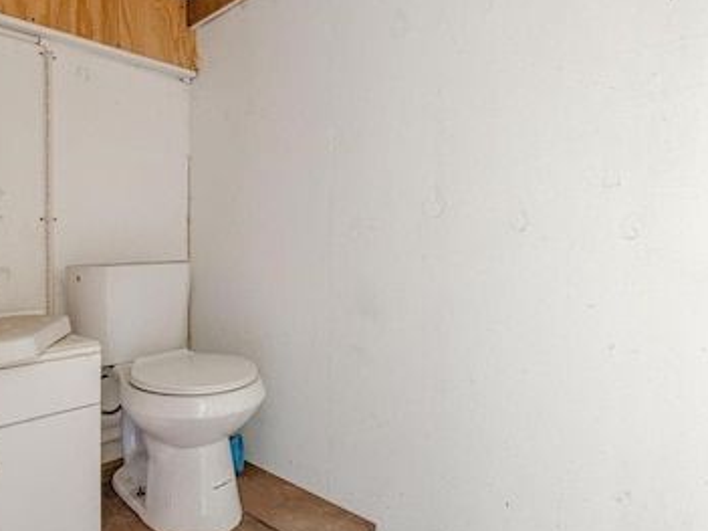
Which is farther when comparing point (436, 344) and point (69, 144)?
point (69, 144)

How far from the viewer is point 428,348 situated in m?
1.36

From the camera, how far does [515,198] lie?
1194mm

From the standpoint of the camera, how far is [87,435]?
4.33 feet

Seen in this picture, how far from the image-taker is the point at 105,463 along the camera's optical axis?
5.87 ft

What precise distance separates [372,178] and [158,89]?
1061mm

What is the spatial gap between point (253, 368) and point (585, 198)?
101cm

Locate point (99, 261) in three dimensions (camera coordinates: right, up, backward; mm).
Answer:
(-936, 21, -1804)

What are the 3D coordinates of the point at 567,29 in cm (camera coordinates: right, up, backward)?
(46, 52, -110)

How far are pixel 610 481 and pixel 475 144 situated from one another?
79 centimetres

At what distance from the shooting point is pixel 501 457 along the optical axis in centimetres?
125

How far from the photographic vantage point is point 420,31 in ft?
4.35

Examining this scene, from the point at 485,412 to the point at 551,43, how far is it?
0.87 metres

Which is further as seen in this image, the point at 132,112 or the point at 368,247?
the point at 132,112

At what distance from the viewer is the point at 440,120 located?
1.31m

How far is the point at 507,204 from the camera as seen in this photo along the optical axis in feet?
3.96

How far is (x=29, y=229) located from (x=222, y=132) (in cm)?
75

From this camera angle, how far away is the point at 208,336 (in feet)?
6.43

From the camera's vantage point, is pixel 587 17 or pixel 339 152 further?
pixel 339 152

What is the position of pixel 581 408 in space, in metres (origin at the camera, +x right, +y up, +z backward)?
(0.48, -0.30, -1.13)

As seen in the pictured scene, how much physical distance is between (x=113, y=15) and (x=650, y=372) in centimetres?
197

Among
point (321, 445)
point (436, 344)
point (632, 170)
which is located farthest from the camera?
point (321, 445)

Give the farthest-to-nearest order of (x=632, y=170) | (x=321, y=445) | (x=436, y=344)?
(x=321, y=445) → (x=436, y=344) → (x=632, y=170)
